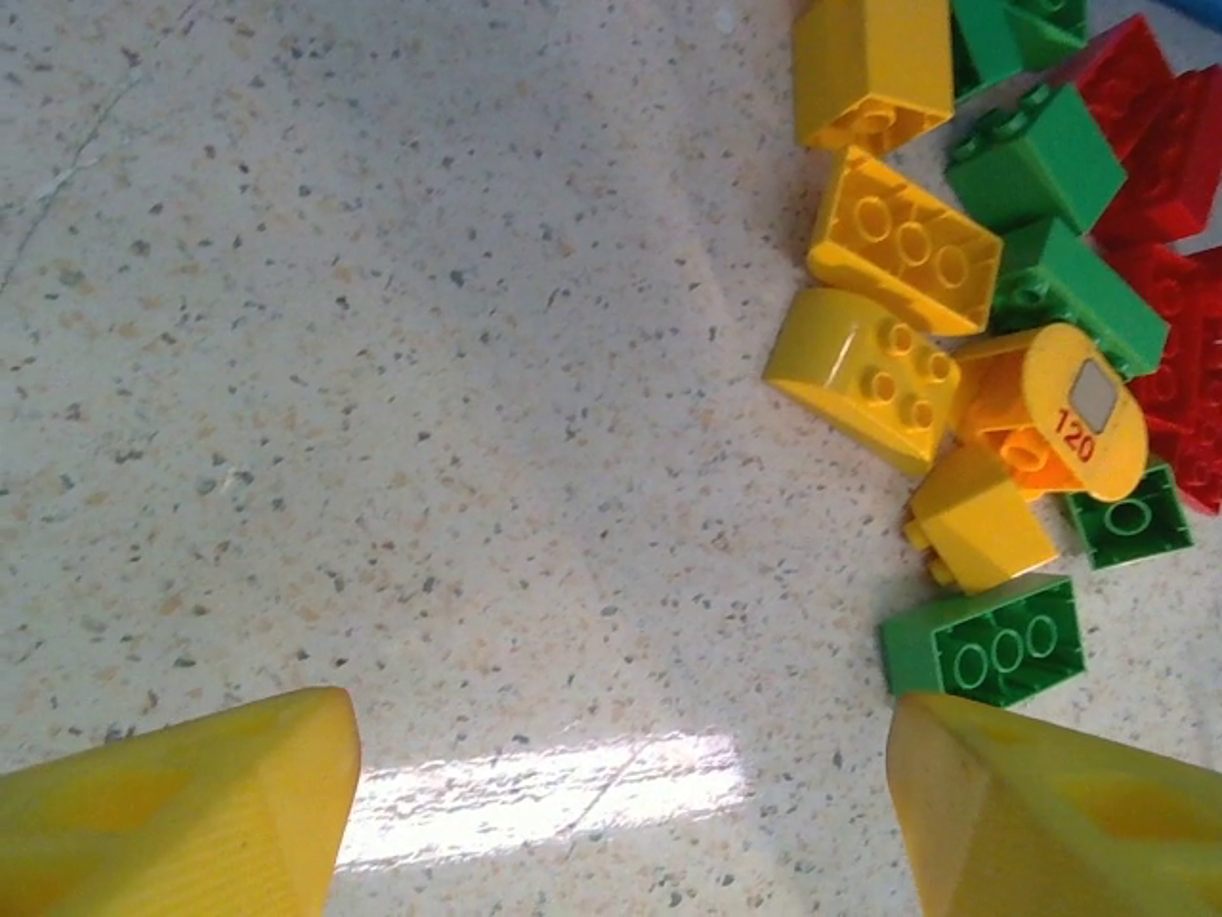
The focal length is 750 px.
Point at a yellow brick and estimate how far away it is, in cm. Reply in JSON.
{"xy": [871, 58], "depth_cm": 19.9}
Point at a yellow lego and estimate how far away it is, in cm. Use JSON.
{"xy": [846, 358], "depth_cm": 20.7}
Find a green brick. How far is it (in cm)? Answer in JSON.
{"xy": [995, 648], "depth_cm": 22.1}
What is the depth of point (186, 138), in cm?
15.9
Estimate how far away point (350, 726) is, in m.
0.092
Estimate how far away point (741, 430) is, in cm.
21.4
